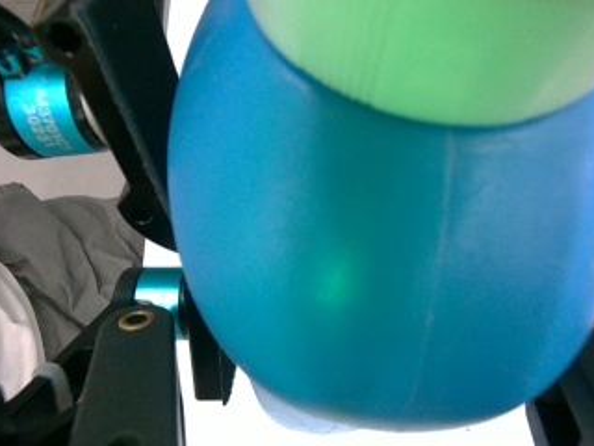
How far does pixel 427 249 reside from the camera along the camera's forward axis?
0.119ft

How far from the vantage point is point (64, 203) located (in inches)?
16.40

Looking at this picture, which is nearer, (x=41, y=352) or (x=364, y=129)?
(x=364, y=129)

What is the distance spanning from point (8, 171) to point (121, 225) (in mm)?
1195

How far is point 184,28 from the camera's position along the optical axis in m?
0.47

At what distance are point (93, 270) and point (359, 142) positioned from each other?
407mm

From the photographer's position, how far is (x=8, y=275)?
1.183 feet

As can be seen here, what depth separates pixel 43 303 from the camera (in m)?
0.37

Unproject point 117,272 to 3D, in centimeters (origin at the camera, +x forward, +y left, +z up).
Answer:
(38.4, 17.2, -4.7)

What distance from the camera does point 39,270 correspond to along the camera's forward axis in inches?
14.68

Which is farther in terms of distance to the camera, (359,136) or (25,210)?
(25,210)

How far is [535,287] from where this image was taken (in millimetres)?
38

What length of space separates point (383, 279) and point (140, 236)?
0.39 metres

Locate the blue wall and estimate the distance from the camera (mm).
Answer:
(392, 242), 36 mm

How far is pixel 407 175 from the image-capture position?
0.118 ft

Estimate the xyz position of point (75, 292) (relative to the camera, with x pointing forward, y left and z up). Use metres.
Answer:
(0.379, 0.210, -0.066)

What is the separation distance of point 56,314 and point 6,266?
65 mm

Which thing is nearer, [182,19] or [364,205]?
[364,205]
